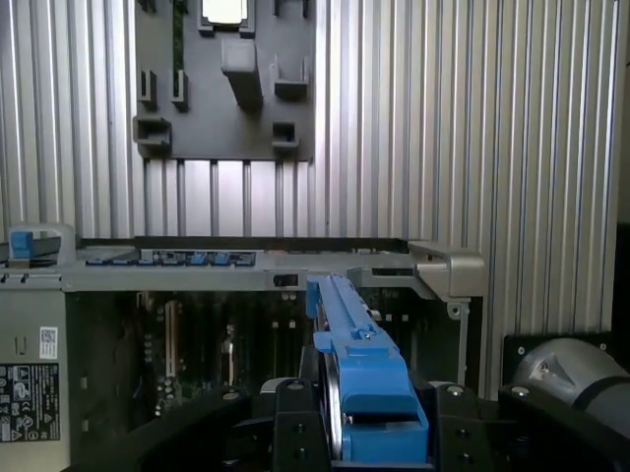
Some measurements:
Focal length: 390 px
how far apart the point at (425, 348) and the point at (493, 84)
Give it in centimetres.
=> 35.0 cm
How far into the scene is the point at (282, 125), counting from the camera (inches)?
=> 17.2 in
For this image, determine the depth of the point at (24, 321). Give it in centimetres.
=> 29.9 cm
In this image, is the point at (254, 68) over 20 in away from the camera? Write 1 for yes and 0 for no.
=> 0
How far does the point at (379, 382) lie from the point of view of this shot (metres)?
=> 0.112 m
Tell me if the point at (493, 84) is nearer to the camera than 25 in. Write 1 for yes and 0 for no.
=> 1
